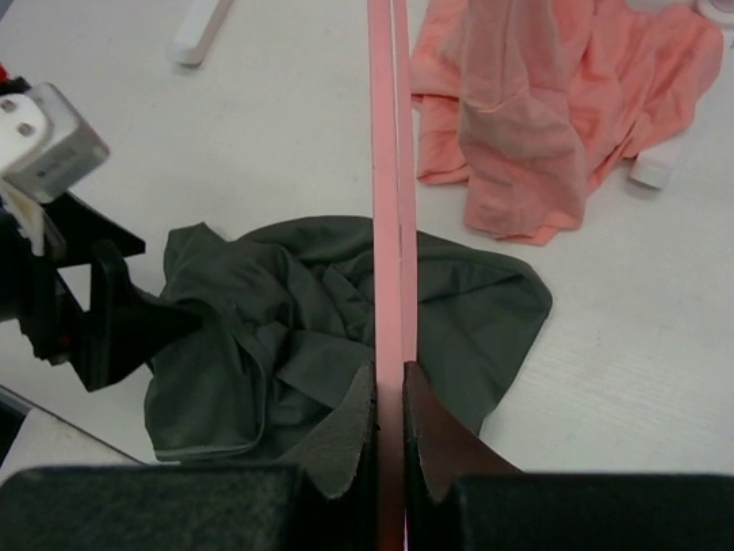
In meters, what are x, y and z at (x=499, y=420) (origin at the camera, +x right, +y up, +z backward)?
(0.103, -0.113, -0.407)

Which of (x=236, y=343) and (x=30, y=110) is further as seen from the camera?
(x=236, y=343)

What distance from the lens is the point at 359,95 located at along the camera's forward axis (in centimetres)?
53.5

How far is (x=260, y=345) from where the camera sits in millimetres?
407

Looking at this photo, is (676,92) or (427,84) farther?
(427,84)

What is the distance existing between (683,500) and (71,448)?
0.56m

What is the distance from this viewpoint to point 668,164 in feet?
1.36

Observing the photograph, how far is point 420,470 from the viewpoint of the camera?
76mm

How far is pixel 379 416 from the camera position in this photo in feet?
0.38

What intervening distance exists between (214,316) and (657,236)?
1.167 feet

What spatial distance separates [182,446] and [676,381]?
38.9cm

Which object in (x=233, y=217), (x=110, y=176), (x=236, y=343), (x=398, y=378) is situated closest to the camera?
(x=398, y=378)

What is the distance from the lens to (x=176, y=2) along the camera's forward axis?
639 millimetres

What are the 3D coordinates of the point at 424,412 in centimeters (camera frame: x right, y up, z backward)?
(1.1, -2.7, -10.4)

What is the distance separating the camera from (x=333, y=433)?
0.09 m

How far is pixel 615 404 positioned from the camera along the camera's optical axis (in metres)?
0.39

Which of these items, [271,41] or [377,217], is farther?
[271,41]

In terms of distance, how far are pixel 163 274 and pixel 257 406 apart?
18.7cm

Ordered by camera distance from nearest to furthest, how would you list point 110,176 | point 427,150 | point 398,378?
point 398,378 → point 427,150 → point 110,176

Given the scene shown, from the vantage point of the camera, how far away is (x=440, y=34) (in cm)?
50.6

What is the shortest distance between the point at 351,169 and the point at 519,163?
17.7 cm

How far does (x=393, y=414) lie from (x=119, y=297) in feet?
0.79

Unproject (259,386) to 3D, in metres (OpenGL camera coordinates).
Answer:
(-0.082, -0.086, -0.412)
